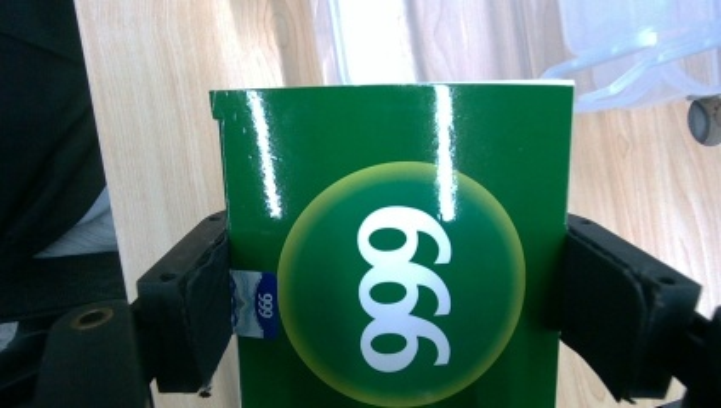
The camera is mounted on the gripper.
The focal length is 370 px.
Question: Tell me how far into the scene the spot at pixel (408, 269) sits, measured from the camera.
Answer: ~8.0 cm

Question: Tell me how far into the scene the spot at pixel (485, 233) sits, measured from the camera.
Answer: ~7.9 cm

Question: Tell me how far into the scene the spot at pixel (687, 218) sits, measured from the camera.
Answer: ~34.1 cm

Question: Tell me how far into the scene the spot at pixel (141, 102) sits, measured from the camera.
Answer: ~25.1 cm

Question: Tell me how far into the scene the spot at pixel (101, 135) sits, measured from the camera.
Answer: ~24.7 cm

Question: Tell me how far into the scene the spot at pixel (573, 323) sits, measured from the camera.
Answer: ~8.1 cm

